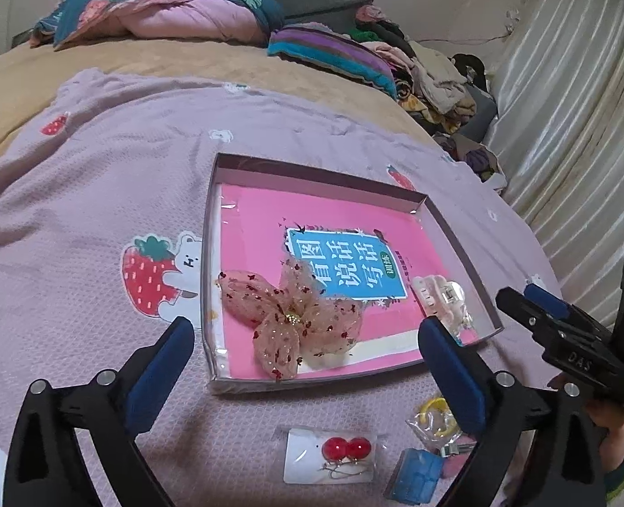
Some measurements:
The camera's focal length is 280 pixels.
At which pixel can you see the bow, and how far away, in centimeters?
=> (291, 322), 18.3cm
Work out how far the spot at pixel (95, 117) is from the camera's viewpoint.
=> Approximately 26.6cm.
